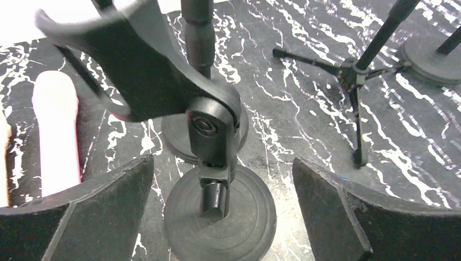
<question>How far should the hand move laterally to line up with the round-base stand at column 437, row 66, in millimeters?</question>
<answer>Probably 328 mm right.</answer>
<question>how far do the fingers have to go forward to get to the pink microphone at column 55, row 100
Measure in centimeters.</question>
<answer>Close to 11.7 cm.</answer>
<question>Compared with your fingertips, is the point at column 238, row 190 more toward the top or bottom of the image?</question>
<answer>The point at column 238, row 190 is nearer the bottom of the image than the fingertips.</answer>
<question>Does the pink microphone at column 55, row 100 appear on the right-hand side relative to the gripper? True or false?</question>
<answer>false</answer>
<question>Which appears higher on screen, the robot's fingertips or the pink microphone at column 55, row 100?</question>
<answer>In the picture, the pink microphone at column 55, row 100 appears higher than the robot's fingertips.</answer>
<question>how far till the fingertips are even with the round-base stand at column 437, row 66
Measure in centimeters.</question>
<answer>The round-base stand at column 437, row 66: 22.5 cm.</answer>
